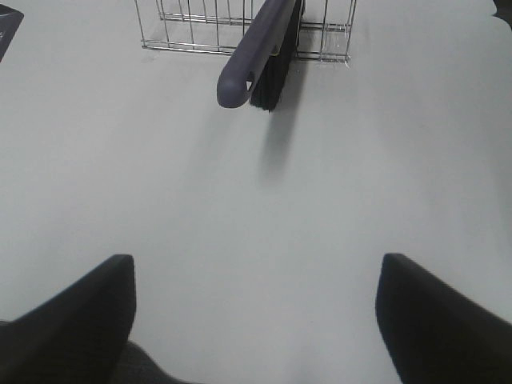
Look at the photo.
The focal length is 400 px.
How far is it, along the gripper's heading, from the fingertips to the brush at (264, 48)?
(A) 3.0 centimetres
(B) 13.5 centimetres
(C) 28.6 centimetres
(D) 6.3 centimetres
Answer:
(C) 28.6 centimetres
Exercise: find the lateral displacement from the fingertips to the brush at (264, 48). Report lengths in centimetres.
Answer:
Right: 1.3 centimetres
